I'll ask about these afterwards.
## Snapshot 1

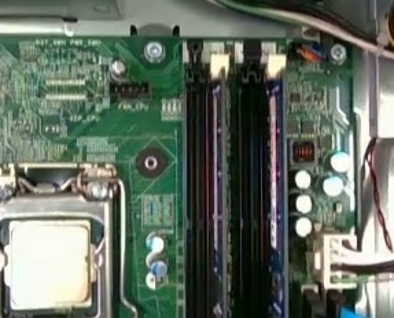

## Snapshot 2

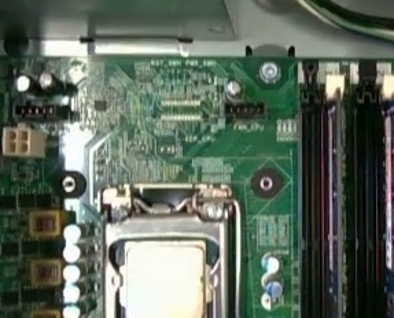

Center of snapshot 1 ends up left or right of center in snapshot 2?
right
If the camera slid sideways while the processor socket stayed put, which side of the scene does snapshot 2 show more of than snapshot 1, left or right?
left
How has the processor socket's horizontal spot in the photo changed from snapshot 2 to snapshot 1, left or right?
left
